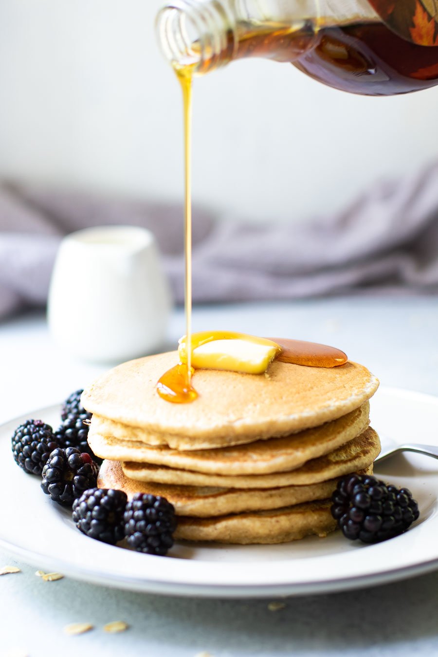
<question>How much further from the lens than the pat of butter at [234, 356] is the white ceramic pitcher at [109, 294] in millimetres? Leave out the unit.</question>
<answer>237</answer>
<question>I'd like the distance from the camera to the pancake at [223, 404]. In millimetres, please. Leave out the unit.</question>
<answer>441</answer>
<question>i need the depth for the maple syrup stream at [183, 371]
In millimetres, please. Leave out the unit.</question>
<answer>470</answer>
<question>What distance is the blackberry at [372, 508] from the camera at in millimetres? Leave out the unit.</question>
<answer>432</answer>
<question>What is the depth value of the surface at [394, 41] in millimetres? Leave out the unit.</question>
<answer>461</answer>
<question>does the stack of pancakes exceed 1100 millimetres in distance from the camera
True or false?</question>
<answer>false</answer>
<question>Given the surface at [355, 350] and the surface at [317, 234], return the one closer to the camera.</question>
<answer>surface at [355, 350]</answer>
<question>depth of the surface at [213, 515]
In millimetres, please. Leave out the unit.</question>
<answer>440</answer>
